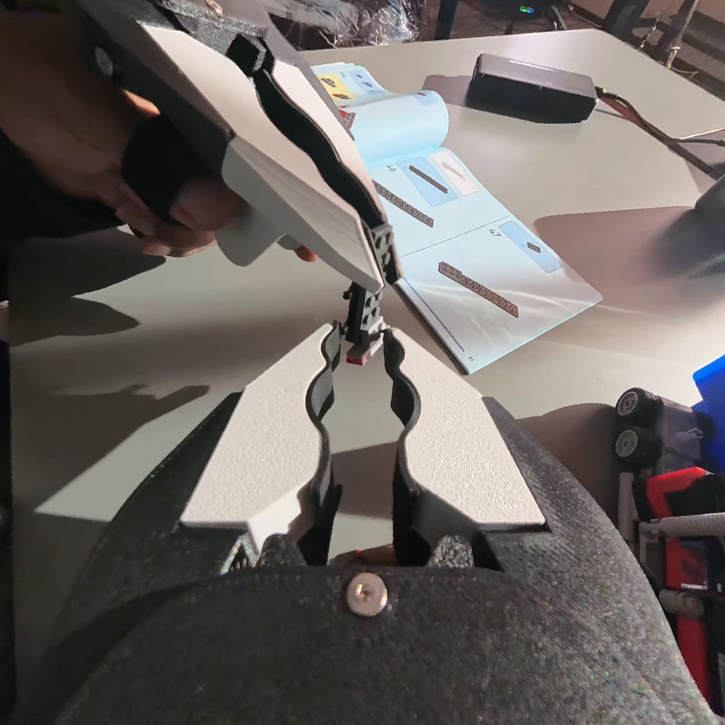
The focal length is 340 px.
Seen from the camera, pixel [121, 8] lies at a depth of 9.8 centimeters.
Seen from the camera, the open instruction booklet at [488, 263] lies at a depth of 24.4 centimeters.
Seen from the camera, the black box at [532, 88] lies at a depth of 34.6 centimeters.
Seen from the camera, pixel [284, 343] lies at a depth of 19.9 centimeters.
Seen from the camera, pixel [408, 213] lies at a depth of 26.2 centimeters.
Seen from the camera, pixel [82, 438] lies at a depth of 16.4 centimeters.
